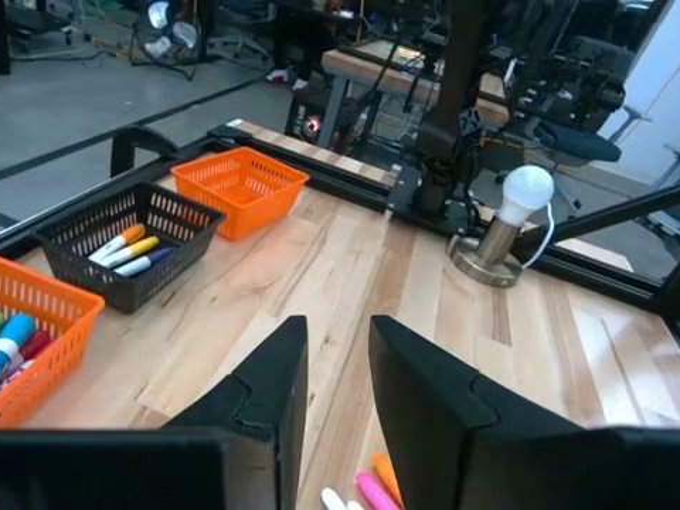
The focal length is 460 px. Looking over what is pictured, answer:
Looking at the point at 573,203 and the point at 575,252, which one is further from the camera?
the point at 573,203

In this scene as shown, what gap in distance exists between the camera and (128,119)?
9.737 feet

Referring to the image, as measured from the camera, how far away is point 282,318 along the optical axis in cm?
45.2

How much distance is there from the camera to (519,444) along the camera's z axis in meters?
0.050

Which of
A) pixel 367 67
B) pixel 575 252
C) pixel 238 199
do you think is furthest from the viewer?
pixel 367 67

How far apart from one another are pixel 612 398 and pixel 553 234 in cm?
25.0

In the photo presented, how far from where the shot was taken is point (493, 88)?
211.1 cm

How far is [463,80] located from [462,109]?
0.038m

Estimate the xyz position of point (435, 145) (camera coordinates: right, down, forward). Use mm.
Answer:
(130, -152, 649)

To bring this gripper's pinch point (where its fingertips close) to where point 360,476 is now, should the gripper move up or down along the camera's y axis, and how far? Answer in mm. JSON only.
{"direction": "down", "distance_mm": 138}

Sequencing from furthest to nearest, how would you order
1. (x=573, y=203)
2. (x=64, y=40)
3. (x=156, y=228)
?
(x=64, y=40)
(x=573, y=203)
(x=156, y=228)

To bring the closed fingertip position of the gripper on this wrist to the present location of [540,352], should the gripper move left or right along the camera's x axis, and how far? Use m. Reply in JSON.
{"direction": "right", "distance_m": 0.222}

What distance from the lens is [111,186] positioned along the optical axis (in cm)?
53.9

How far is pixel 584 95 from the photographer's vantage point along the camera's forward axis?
1797mm

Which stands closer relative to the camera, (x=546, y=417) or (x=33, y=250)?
(x=546, y=417)

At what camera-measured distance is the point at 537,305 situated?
0.615 metres

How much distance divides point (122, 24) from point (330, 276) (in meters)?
5.397

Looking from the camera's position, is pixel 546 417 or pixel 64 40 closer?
pixel 546 417

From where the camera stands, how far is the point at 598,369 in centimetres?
53.4

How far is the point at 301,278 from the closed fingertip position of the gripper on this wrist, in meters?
0.410

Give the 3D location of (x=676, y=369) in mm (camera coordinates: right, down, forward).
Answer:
(403, 137, 582)

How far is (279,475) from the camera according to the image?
6.0cm

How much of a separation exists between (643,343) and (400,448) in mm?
649

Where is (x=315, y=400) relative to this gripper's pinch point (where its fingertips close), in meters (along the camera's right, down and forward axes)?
(-0.022, 0.100, 0.269)

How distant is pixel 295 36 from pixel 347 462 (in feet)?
15.422

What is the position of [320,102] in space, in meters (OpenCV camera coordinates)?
(-0.112, -0.847, 2.561)

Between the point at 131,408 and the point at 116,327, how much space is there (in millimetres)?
86
